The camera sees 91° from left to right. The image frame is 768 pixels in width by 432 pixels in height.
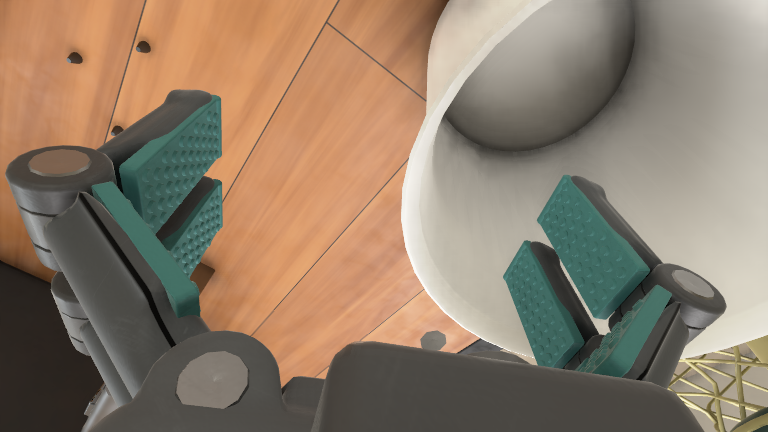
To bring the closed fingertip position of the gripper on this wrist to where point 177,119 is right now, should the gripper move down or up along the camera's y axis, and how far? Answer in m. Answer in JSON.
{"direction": "up", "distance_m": 0.019}

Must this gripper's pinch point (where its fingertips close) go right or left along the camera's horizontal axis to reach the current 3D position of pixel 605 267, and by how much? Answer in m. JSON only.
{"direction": "right", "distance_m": 0.059}

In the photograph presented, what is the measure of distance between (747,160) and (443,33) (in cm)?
17.6

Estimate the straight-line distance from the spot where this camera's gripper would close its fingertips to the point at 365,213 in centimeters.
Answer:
28.7

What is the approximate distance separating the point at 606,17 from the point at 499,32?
246 millimetres

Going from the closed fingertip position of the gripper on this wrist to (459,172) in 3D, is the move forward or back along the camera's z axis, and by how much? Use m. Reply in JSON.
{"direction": "forward", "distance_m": 0.146}

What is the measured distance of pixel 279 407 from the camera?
0.151 feet

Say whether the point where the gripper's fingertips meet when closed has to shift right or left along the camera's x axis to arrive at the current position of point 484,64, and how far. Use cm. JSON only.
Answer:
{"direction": "right", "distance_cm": 8.3}

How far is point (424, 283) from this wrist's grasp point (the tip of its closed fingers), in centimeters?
5.1

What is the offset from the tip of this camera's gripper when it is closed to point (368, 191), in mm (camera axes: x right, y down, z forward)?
(-17, -20, 269)

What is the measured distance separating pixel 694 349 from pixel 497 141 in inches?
8.76

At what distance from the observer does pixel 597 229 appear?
0.11 m

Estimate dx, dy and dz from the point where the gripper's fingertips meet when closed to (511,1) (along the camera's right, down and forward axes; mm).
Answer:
(49, -77, 10)

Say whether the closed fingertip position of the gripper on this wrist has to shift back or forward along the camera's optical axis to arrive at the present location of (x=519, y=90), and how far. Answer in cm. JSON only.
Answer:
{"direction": "forward", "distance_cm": 18.9}

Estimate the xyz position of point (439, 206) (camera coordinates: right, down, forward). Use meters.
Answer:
(0.029, -0.005, 0.200)

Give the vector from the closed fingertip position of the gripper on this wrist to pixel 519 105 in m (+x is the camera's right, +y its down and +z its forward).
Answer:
(0.118, -0.091, 0.196)

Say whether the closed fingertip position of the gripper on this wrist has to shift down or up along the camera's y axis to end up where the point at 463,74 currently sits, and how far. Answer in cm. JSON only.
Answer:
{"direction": "up", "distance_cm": 3.7}

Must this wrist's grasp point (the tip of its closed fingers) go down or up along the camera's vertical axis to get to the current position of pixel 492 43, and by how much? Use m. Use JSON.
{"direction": "up", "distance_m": 0.045}

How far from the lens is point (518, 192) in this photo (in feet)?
0.98

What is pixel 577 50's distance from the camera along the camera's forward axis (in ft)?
0.99
